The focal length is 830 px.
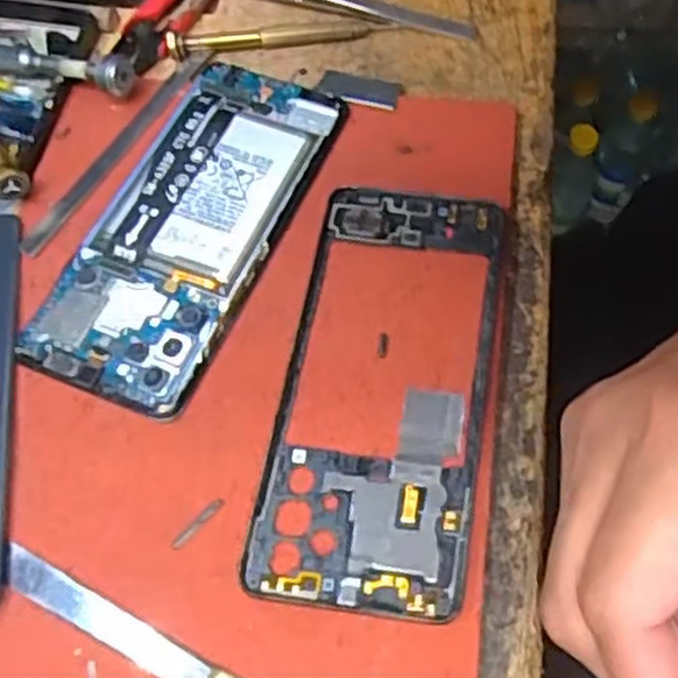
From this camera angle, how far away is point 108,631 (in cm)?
29.1

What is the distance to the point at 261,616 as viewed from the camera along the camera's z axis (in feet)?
0.94

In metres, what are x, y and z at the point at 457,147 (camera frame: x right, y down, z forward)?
(0.052, -0.083, 0.352)

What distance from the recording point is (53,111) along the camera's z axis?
1.225 feet

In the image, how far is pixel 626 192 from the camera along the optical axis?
0.93 meters

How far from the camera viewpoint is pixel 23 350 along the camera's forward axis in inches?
12.89

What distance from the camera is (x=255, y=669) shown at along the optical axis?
0.28m

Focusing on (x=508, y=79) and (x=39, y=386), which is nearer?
(x=39, y=386)

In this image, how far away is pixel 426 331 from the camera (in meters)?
0.32

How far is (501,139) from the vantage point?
35.1cm

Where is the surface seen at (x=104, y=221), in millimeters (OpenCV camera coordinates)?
(-92, -48, 343)

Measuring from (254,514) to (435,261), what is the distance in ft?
0.38

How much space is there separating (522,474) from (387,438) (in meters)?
0.05

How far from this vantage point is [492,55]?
0.37 m

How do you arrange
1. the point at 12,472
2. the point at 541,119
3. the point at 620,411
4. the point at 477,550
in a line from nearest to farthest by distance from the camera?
the point at 620,411
the point at 477,550
the point at 12,472
the point at 541,119

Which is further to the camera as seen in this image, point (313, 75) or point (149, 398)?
point (313, 75)

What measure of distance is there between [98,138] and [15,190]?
0.04m

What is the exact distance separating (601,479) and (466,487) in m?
0.09

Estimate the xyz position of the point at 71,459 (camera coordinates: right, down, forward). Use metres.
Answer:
(-0.092, 0.040, 0.316)

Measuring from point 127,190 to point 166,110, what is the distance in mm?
48

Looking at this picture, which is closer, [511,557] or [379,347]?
[511,557]

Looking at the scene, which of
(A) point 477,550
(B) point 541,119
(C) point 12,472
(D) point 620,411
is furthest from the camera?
(B) point 541,119

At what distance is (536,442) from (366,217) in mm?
111
